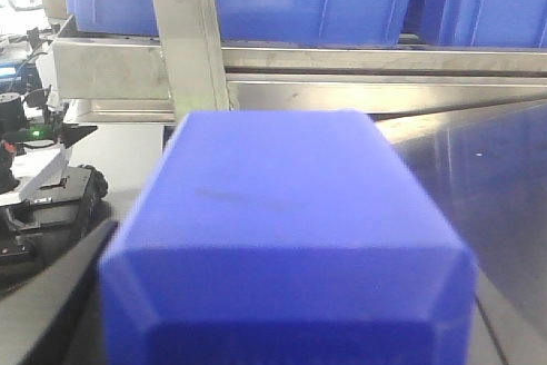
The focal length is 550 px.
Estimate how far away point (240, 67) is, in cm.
65.3
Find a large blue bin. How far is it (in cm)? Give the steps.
Location: (287, 280)
Edges: (100, 277), (475, 277)
Size in pixels = 475 − 100 = 375 px
Physical size ≈ 4.5 cm
Distance from the camera = focal length × physical size / size in pixels = 550 × 4.5 / 375 = 6.6 cm
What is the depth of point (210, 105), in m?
0.61
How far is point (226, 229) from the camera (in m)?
0.07
